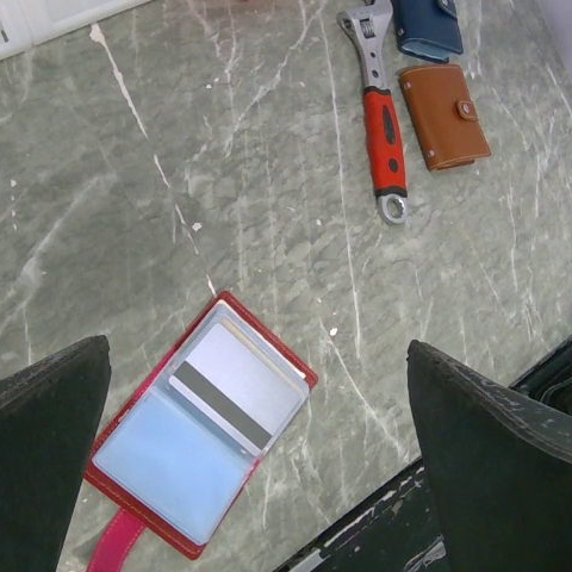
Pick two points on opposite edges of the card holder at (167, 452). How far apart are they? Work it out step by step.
Physical size ≈ 10.0 cm
Edge pixels: (124, 407), (241, 489)
Size in pixels = √((241 − 124)² + (489 − 407)²) = 143 px
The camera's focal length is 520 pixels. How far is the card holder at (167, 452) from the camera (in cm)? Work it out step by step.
Distance from the camera = focal length × physical size ÷ size in pixels = 520 × 10.0 ÷ 143 = 36.4 cm
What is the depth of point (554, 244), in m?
0.60
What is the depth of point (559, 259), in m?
0.60
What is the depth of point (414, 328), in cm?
47.5
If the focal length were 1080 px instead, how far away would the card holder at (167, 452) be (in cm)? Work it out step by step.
Distance from the camera = focal length × physical size ÷ size in pixels = 1080 × 10.0 ÷ 143 = 75.5 cm
